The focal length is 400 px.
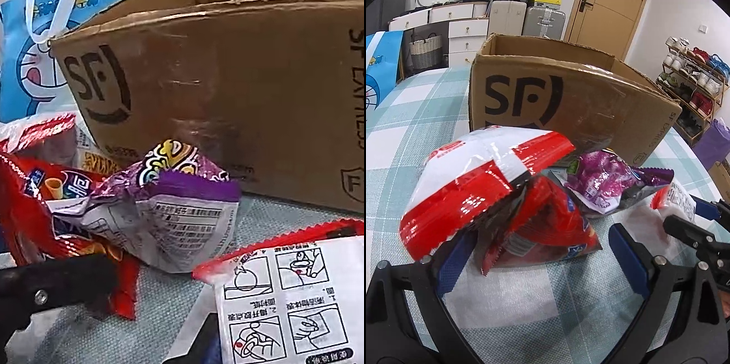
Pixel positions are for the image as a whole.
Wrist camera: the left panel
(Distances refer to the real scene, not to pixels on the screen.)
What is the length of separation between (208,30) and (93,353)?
148 mm

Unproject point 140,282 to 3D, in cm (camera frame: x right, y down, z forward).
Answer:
(-2.2, 4.8, 19.6)

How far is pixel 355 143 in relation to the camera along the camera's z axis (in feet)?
0.48

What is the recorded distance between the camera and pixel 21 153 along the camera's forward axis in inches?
7.41

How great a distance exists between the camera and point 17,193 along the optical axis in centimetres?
17.9

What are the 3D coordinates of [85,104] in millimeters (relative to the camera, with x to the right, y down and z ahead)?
(-62, -48, 242)

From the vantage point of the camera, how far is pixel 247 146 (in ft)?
0.61

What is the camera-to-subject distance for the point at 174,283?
0.19 m

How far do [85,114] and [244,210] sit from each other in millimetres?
121

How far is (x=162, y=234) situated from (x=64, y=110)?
1.075ft

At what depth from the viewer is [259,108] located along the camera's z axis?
0.17 meters

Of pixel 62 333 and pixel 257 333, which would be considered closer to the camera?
pixel 257 333

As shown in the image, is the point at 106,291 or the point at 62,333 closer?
the point at 106,291

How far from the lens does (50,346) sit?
18.6cm

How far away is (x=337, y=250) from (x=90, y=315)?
0.13 metres

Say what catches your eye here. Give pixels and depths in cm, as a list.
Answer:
- purple bag (169, 211): 14.5 cm
- open SF cardboard box (267, 93): 15.8 cm
- blue Doraemon bag (54, 28): 54.8 cm
- red bag (44, 193): 17.9 cm

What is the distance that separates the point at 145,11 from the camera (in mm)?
282

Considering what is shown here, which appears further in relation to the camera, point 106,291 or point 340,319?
point 106,291
